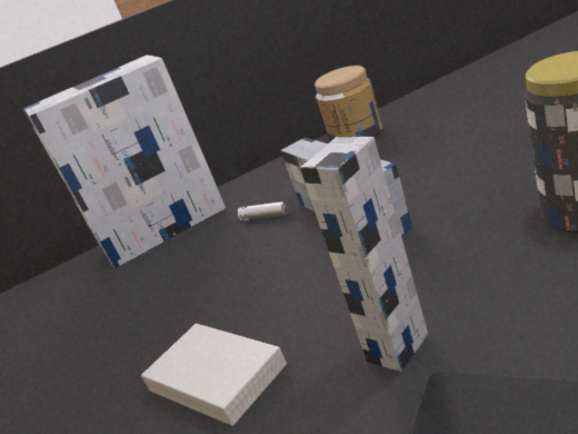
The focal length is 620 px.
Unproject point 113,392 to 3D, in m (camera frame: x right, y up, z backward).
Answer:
(-0.168, -0.168, -0.595)

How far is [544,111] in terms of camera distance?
1.727 ft

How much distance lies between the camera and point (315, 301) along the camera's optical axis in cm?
61.7

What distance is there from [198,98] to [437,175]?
54.9 cm

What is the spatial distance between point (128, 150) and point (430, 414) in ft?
1.71

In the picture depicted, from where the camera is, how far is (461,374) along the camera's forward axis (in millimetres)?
460

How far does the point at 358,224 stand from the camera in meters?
0.43

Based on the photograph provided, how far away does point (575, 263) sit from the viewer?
0.54 m

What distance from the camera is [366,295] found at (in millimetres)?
466

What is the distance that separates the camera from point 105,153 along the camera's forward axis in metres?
0.78

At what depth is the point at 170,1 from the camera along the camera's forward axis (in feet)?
3.54

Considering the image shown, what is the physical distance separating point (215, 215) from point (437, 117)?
1.178 feet

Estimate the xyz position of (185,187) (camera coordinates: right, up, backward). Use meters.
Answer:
(-0.141, 0.040, -0.843)

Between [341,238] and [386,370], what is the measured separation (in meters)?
0.13

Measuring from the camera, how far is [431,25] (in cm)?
130.2

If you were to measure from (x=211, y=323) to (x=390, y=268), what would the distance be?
0.24m

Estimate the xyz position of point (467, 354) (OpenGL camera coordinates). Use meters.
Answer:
(0.142, -0.110, -0.487)
